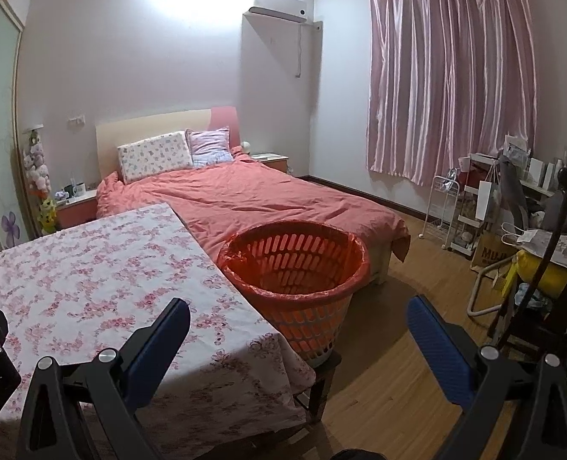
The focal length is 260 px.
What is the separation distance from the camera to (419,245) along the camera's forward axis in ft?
6.033

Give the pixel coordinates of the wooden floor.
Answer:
[385,377]

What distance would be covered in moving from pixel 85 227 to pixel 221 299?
49.8cm

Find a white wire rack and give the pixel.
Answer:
(449, 212)

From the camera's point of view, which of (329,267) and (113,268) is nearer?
(113,268)

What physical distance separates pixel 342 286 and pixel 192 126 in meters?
2.388

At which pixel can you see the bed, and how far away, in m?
(258,199), 1.484 m

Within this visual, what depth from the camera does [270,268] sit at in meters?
0.596

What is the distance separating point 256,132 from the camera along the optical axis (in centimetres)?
280.7

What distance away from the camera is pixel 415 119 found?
2049 millimetres

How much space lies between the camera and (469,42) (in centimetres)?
132.0

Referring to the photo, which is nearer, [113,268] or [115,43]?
[113,268]

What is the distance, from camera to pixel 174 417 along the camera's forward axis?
0.209 m

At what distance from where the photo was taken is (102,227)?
0.545 meters

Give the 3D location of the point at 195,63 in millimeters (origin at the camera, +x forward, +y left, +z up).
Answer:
(2097, 898, 1632)

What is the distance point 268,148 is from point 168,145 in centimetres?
124.9

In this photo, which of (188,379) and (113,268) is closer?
(188,379)

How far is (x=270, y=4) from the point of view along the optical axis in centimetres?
212.1

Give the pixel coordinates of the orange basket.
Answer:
[296, 284]

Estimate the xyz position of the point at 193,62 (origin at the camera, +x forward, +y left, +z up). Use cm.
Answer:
(208.1, 91.8, 164.0)

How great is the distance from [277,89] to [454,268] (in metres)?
2.621
